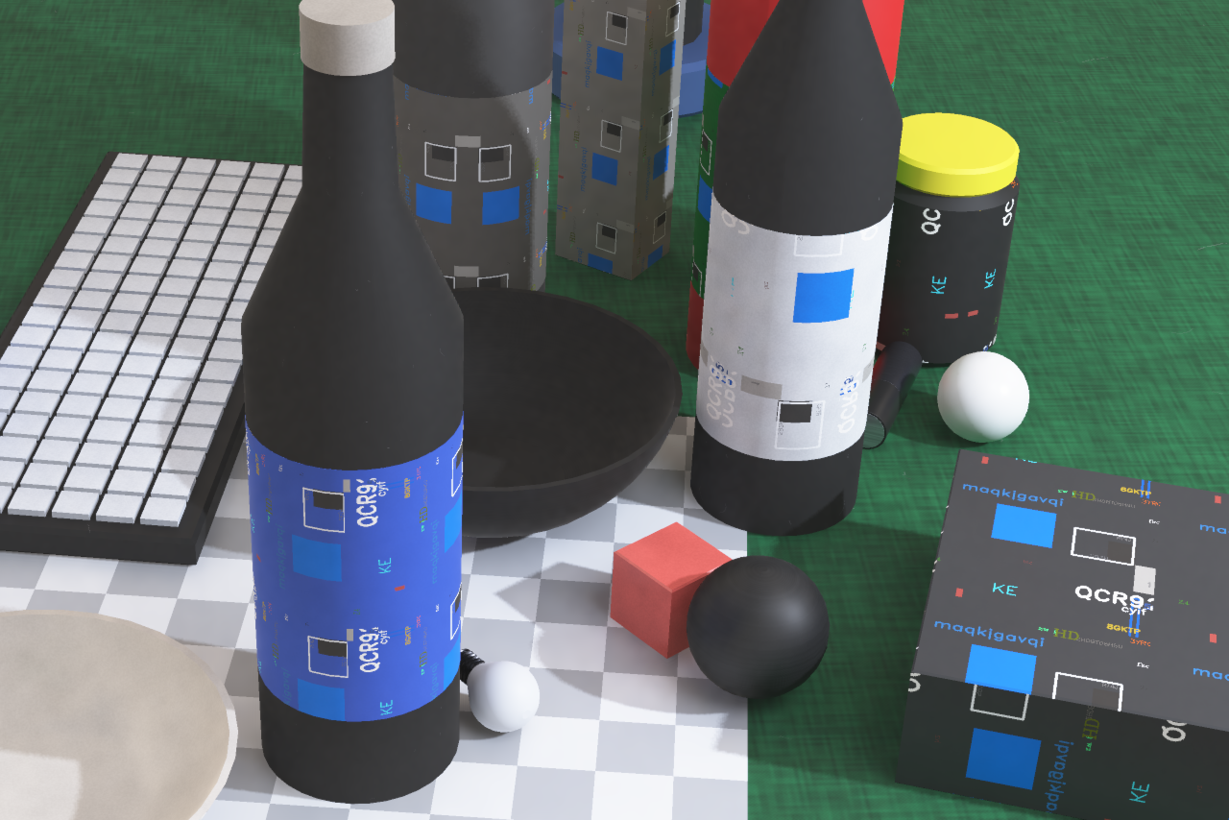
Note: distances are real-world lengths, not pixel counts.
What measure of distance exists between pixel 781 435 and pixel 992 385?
0.130 meters

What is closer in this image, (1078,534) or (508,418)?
(1078,534)

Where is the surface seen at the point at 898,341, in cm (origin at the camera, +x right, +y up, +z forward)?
(13.9, 3.4, 111.3)

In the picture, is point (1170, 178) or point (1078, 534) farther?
point (1170, 178)

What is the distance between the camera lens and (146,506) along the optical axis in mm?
972

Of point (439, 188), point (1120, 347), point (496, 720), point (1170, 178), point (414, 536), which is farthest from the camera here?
point (1170, 178)

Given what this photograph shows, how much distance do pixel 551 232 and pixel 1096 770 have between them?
1.647 ft

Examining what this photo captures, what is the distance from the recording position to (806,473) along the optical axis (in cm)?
98.7

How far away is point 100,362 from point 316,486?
13.10 inches

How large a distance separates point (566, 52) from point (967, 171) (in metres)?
0.217

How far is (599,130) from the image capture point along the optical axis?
3.806ft

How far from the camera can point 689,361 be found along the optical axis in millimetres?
1128

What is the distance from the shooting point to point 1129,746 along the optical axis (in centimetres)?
83.5

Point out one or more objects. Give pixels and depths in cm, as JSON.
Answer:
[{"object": "ball", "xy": [758, 627], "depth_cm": 87.3}, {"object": "bulb", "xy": [499, 692], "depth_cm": 86.8}]

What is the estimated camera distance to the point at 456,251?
3.493 feet

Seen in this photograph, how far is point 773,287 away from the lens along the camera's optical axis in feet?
3.079

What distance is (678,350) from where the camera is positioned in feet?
3.728

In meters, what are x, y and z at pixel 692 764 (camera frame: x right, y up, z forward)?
(0.030, -0.136, 0.873)
